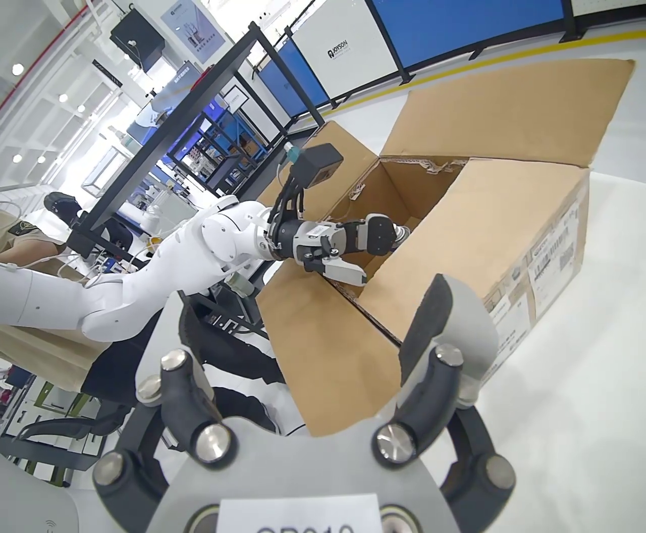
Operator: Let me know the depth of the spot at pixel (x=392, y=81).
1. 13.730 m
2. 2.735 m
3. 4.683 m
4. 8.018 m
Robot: 2. 2.735 m
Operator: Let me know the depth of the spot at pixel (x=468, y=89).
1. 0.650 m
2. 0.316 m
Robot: 2. 0.316 m
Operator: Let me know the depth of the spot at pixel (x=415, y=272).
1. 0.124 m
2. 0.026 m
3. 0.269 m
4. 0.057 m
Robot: 3. 0.269 m
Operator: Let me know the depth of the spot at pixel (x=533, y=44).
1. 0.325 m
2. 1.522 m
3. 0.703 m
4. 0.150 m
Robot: 2. 1.522 m
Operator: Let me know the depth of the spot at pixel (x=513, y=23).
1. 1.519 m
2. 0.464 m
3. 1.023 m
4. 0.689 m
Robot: 1. 1.519 m
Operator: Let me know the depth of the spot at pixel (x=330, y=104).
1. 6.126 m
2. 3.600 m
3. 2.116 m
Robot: 2. 3.600 m
